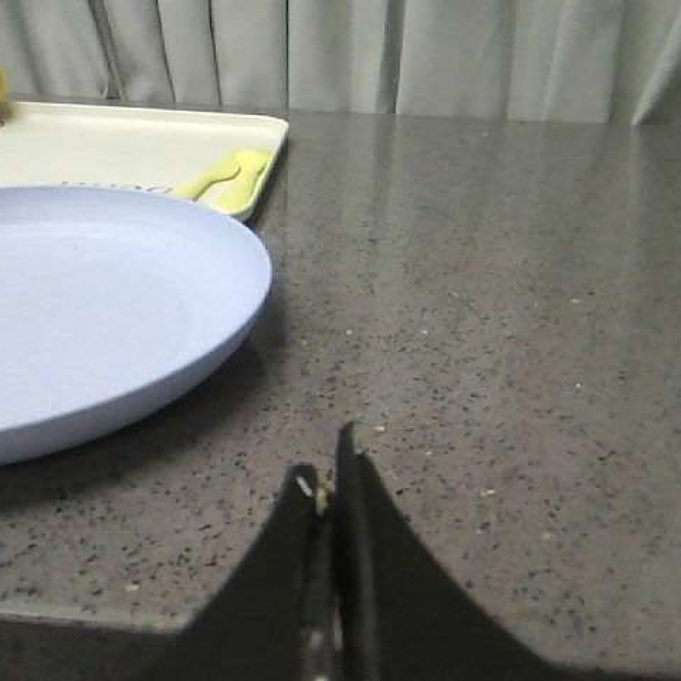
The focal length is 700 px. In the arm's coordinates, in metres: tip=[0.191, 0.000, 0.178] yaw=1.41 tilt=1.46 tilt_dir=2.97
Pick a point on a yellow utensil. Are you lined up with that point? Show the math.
Yellow utensil: pixel (222, 173)
Spot straight below the gripper: below the picture
Error right in the picture: about -0.072 m
Error up in the picture: about 0.403 m
Picture right, in the arm's axes = (cos(yaw), sin(yaw)) = (cos(1.41), sin(1.41)) = (0.160, 0.987)
Picture up, in the arm's axes = (-sin(yaw), cos(yaw)) = (-0.987, 0.160)
Move = error right * picture right + error up * picture up = -0.072 * (0.160, 0.987) + 0.403 * (-0.987, 0.160) = (-0.409, -0.007) m
New position = tip + move = (0.191, 0.000) + (-0.409, -0.007) = (-0.218, -0.007) m
Distance to move = sqrt((-0.409)^2 + (-0.007)^2) = 0.409 m
Lined up (within 0.02 m)? 0.409 >= 0.02, so no
